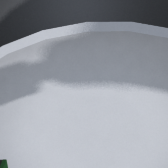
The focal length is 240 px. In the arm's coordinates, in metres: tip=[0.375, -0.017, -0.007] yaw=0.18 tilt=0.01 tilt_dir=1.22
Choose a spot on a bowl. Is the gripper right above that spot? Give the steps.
Bowl: at (92, 118)
Going straight down, the gripper lands at: (96, 101)
Error right in the picture: about -0.002 m
Error up in the picture: about -0.012 m
Picture right, in the arm's axes = (cos(yaw), sin(yaw)) = (cos(0.18), sin(0.18)) = (0.984, 0.179)
Picture up, in the arm's axes = (-sin(yaw), cos(yaw)) = (-0.179, 0.984)
Move = error right * picture right + error up * picture up = -0.002 * (0.984, 0.179) + (-0.012) * (-0.179, 0.984) = (0.000, -0.012) m
Goal = tip + move = (0.375, -0.017) + (0.000, -0.012) = (0.375, -0.029) m
Distance to move = sqrt(0.000^2 + (-0.012)^2) = 0.012 m
Lined up (within 0.02 m)? 0.012 < 0.02, so yes
